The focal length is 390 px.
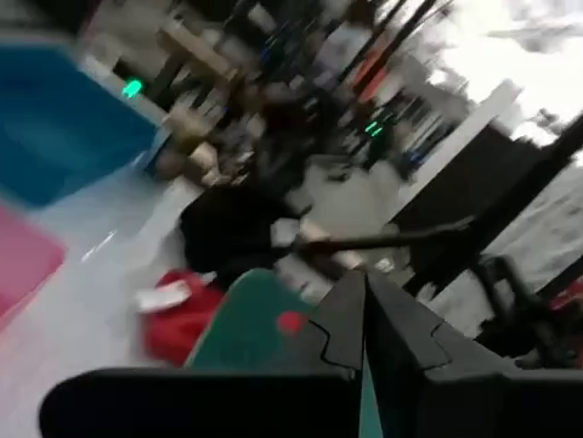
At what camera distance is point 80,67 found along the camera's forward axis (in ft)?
2.075

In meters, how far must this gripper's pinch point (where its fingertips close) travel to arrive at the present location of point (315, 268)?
0.648

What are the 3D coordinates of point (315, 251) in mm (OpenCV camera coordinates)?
(46, 60, 735)

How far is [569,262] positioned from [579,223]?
32.0cm

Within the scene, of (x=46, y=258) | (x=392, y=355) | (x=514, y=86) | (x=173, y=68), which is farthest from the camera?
(x=514, y=86)

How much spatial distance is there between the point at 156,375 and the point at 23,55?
0.678 m

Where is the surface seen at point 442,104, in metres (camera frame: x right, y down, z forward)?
(1.614, -1.225, 4.056)

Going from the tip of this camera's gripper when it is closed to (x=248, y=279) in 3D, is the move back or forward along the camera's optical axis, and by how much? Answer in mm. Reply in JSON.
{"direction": "forward", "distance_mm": 261}

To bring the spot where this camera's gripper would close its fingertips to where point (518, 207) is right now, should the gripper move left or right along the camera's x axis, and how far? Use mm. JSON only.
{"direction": "right", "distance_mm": 383}

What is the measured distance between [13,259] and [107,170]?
24.6 centimetres

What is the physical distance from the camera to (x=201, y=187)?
2.298 feet

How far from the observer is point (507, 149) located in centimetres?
335.3

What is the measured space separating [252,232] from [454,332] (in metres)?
0.524

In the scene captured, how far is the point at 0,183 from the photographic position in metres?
0.433

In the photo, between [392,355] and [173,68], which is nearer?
[392,355]

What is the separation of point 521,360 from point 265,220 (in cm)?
57.0

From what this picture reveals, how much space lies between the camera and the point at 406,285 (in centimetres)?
76.5

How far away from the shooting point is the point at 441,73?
13.216 ft

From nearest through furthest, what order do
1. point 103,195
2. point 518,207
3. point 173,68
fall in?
1. point 103,195
2. point 518,207
3. point 173,68

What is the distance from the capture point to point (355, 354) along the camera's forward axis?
0.061 metres

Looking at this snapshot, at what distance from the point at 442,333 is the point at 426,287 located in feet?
2.405

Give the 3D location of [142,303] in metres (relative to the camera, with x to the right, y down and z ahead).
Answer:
(-0.151, 0.086, 0.416)

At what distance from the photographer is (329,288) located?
0.726m

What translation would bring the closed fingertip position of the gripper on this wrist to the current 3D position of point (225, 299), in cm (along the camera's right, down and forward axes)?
(-7.9, 5.2, 24.7)

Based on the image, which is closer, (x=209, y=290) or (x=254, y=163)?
(x=209, y=290)

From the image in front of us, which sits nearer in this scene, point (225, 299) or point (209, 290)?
point (225, 299)

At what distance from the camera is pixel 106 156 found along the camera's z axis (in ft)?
1.615
